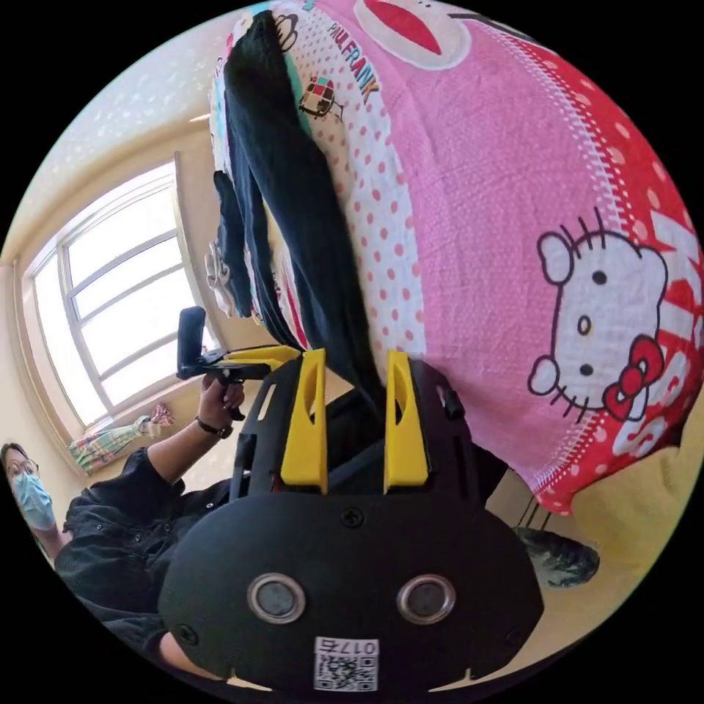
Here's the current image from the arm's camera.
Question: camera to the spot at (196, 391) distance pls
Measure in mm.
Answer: 1012 mm.

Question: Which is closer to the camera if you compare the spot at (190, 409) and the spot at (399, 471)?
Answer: The spot at (399, 471) is closer to the camera.

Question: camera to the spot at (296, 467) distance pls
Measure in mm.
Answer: Close to 62 mm.

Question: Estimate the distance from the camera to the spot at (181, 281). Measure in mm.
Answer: It's roughly 904 mm from the lens.

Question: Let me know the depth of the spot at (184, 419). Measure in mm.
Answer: I'd estimate 989 mm.

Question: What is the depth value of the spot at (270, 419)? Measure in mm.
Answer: Somewhere near 76 mm.

